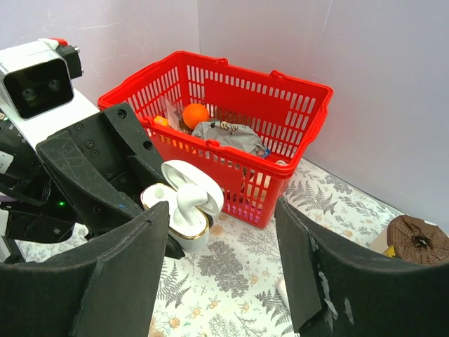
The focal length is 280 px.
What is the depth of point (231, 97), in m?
0.773
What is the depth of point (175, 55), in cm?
75.2
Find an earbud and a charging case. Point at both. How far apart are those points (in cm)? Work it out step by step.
Earbud: pixel (191, 196), depth ≈ 16.4 cm
Charging case: pixel (192, 235), depth ≈ 17.0 cm
Gap across the image ≈ 2.5 cm
Depth gap = 17.0 − 16.4 = 0.6 cm
Distance = √(gap across the image² + depth gap²) = √(2.5² + 0.6²) = 2.6 cm
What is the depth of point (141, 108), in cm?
70.6
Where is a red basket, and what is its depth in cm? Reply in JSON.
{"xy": [284, 108], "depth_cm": 71.5}
